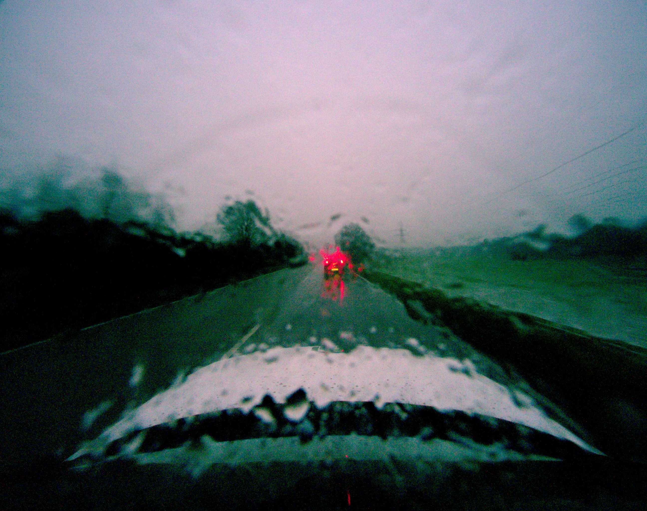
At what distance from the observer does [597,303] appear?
1958 centimetres

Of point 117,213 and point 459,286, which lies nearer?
point 117,213

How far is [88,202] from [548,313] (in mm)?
28865

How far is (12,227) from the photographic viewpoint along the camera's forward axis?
8819mm

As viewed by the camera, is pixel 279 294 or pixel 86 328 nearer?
pixel 86 328

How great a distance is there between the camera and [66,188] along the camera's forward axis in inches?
506

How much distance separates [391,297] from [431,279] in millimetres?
36059

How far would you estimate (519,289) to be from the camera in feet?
91.3

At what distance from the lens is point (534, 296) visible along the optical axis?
23147 mm

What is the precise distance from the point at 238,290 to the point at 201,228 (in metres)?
23.4

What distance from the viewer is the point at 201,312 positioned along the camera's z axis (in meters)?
6.73

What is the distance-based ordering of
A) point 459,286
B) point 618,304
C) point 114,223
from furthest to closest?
point 459,286, point 618,304, point 114,223

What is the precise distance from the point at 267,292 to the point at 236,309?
10.6 ft

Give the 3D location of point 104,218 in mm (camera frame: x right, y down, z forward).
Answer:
(-11021, -1716, 11924)

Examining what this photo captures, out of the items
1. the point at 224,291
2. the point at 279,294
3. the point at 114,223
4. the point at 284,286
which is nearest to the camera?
the point at 279,294

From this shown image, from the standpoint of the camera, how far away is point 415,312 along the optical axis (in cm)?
642

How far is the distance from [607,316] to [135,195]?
30.6m

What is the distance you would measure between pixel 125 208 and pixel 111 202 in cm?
199

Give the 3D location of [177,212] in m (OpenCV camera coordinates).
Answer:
(-10.77, -2.94, 17.26)

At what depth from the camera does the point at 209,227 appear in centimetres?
3080

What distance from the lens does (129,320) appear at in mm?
6030

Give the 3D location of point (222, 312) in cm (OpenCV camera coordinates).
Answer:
(-292, 161, 671)

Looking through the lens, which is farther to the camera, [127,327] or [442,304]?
[442,304]
